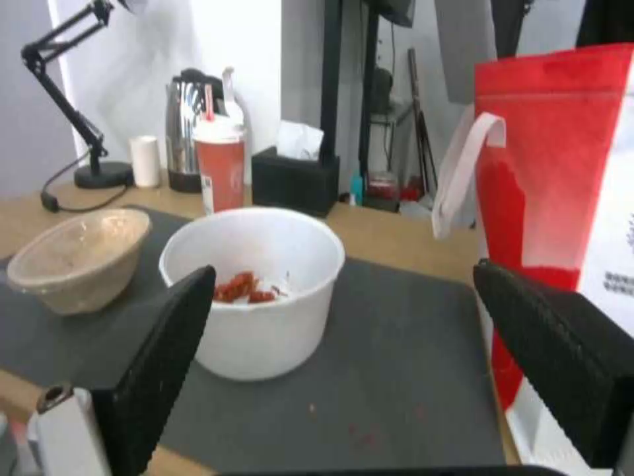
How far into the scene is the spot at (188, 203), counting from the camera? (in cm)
Around 81.7 cm.
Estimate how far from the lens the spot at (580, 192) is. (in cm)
Around 25.5 cm.
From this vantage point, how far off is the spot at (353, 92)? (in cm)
Around 133.4 cm.
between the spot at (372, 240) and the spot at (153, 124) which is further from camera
The spot at (153, 124).
